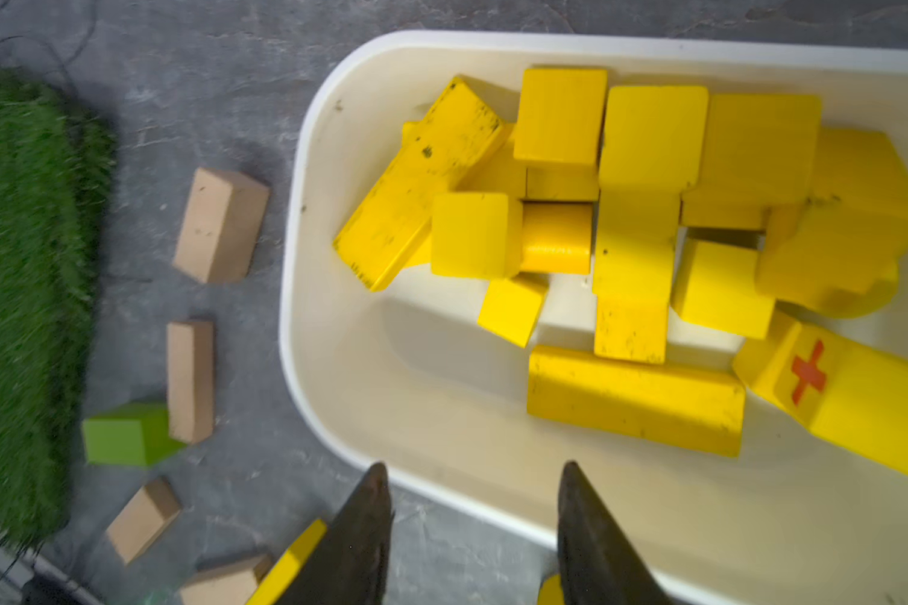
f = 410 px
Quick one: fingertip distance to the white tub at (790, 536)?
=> 13.8 centimeters
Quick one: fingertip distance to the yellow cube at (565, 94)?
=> 11.6 centimeters
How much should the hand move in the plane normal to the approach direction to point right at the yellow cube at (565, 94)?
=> right by 3.2 centimeters; up by 7.3 centimeters
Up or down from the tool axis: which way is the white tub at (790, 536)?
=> down
